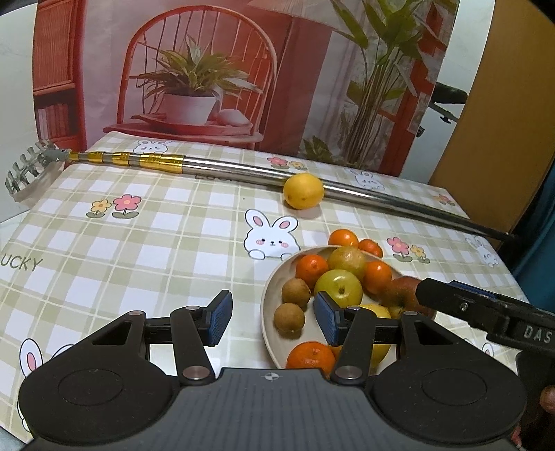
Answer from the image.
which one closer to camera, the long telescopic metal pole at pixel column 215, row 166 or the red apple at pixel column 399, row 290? the red apple
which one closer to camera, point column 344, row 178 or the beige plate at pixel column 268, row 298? the beige plate at pixel column 268, row 298
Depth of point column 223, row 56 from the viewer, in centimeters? 51.5 cm
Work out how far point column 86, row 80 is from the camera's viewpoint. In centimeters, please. 45.9 cm
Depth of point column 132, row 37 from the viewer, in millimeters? 424 mm
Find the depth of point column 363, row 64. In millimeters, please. 563 mm
